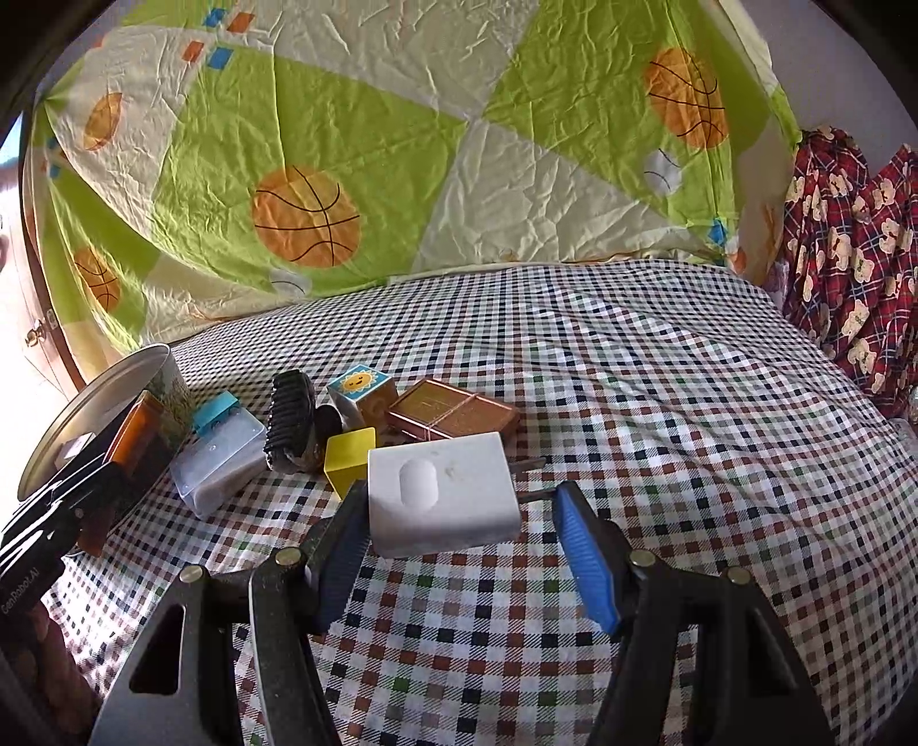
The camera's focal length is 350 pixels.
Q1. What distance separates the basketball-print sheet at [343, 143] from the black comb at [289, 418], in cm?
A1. approx. 36.1cm

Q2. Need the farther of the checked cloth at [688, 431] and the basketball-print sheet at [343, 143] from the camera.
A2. the basketball-print sheet

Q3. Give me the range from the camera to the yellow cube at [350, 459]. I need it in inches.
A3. approx. 6.8in

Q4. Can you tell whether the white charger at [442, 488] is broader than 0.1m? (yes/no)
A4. no

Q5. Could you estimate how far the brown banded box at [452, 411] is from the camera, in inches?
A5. approx. 8.1in

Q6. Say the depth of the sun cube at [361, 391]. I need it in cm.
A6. approx. 21.1cm

